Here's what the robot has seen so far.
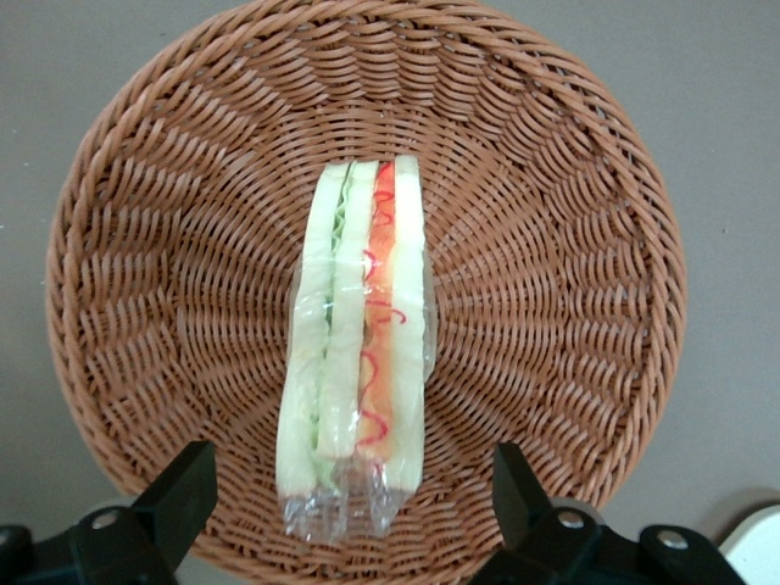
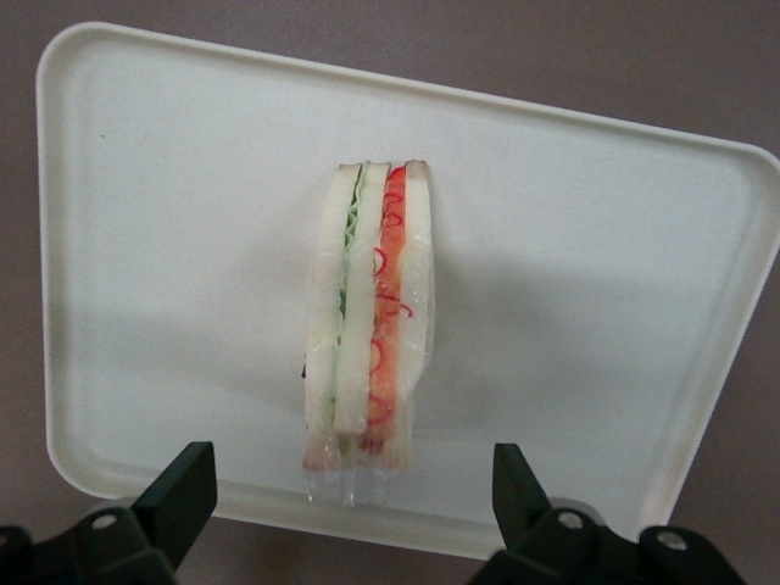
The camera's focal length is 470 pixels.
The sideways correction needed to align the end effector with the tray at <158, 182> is 11.2cm left.
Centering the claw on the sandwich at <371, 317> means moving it 0.4cm right and 4.2cm up.
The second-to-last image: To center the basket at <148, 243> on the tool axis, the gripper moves 11.2cm left and 6.7cm up.
